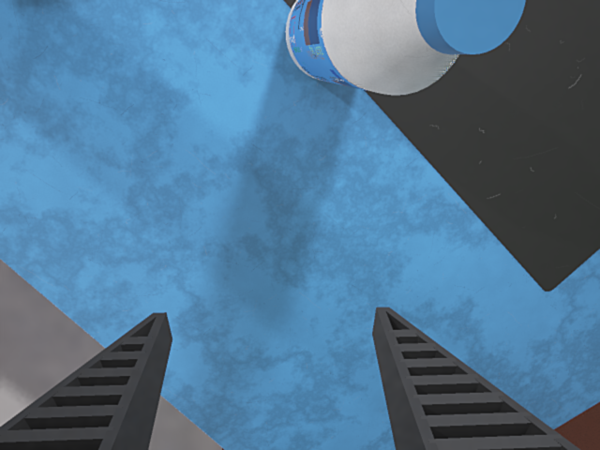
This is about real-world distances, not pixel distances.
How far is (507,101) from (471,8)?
249 mm

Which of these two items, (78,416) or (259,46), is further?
(259,46)

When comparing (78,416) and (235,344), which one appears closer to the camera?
(78,416)

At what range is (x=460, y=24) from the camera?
4.93 inches

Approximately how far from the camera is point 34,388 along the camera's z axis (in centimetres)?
52.6

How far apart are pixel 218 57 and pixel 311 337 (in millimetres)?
260

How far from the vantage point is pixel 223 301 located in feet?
1.190

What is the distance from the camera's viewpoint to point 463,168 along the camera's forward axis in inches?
13.98

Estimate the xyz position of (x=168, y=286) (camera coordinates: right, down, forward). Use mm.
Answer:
(-112, 52, 348)

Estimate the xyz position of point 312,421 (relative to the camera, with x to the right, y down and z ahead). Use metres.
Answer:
(0.013, 0.209, 0.436)

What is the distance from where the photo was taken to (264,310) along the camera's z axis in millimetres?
374

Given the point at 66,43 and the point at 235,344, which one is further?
the point at 235,344

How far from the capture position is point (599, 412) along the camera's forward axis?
1.699 m

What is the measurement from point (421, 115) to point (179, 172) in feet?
0.647

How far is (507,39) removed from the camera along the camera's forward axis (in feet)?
1.050

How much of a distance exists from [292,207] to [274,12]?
14.5 cm

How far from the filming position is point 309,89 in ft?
1.011
